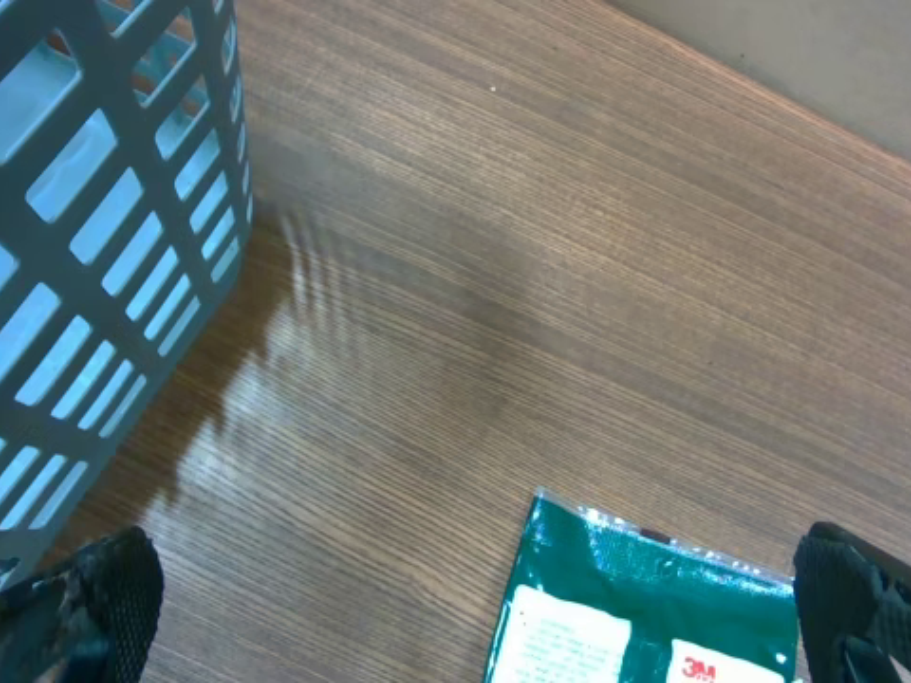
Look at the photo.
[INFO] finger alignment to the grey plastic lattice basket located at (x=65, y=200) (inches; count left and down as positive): (4.0, -1.5)
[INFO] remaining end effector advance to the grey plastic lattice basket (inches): 3.1
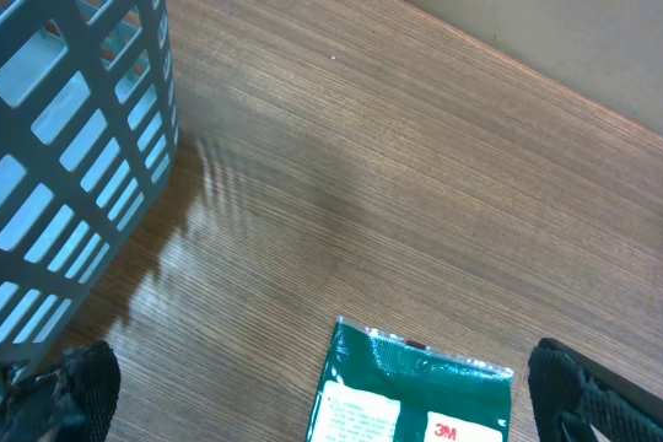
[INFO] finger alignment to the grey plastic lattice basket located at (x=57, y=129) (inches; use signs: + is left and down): (3.9, -1.5)
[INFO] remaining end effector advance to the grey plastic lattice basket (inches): 2.9
